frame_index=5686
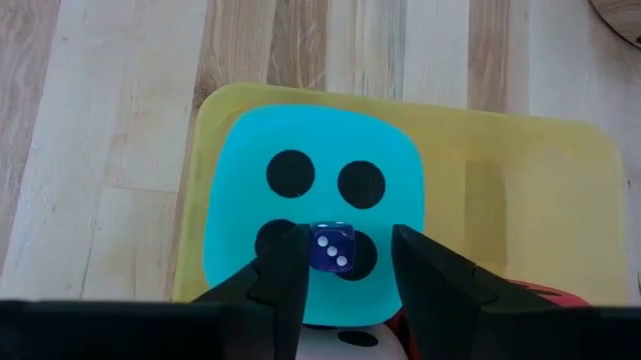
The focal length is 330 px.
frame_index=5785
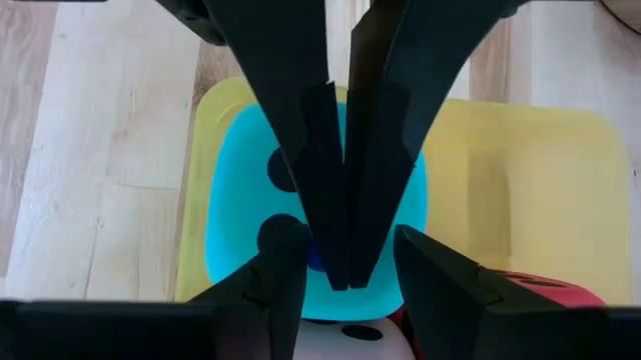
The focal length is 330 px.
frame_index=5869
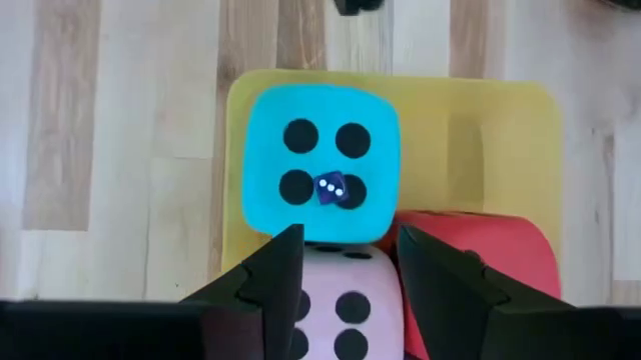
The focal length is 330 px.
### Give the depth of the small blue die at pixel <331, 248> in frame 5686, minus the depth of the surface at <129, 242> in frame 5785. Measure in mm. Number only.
-84

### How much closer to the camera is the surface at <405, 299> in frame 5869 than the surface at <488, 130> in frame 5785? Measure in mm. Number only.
39

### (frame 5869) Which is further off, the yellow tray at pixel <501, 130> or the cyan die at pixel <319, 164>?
yellow tray

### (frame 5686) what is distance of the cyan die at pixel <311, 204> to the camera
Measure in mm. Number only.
114

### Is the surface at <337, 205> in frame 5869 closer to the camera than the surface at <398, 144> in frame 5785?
no

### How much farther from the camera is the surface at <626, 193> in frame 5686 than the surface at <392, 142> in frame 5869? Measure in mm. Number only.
55

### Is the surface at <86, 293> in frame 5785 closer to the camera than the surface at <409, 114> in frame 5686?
no

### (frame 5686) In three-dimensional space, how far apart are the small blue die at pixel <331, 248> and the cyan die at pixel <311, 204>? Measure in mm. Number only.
19

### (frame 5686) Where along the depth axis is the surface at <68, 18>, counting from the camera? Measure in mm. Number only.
199

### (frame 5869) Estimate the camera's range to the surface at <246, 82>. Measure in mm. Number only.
174

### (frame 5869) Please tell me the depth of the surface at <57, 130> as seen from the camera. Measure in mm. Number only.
234

